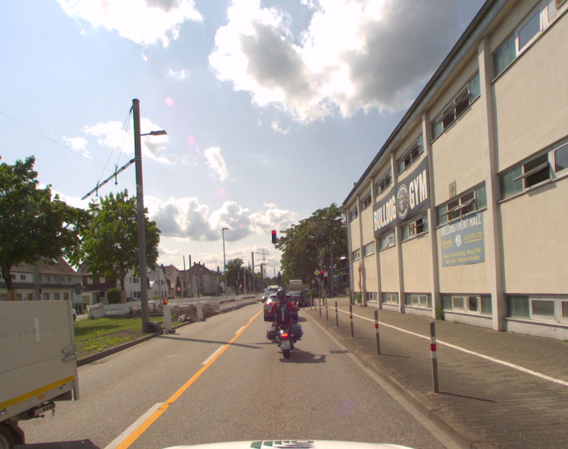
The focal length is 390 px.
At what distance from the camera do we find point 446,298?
14292 millimetres

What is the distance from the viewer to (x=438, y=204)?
14845mm

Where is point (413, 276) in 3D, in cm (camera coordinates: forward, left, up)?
(1751, -583, -237)

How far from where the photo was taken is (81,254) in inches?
1409

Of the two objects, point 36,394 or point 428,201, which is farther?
point 428,201

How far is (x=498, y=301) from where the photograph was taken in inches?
412

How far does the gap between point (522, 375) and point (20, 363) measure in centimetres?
650

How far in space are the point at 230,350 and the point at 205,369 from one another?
265 centimetres

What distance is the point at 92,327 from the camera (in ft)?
14.9

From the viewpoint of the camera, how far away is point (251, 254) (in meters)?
70.6

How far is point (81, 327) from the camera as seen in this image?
4430 mm

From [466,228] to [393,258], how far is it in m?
8.25

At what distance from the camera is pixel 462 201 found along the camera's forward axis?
567 inches

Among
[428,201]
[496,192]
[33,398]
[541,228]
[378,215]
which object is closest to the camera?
[33,398]

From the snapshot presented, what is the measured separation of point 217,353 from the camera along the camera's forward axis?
9515 millimetres

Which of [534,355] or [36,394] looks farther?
[534,355]

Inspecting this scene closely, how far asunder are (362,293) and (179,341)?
17252 millimetres

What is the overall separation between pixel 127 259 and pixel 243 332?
86.1 feet

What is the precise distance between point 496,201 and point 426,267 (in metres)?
5.68

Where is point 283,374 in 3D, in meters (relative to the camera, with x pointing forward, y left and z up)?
(6.94, 0.03, -2.78)

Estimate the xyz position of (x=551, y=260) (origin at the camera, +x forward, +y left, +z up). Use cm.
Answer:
(870, -589, -83)

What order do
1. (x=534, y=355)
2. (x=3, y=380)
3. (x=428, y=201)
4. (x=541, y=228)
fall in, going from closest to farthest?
(x=3, y=380), (x=534, y=355), (x=541, y=228), (x=428, y=201)

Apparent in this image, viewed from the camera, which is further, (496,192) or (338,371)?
(496,192)
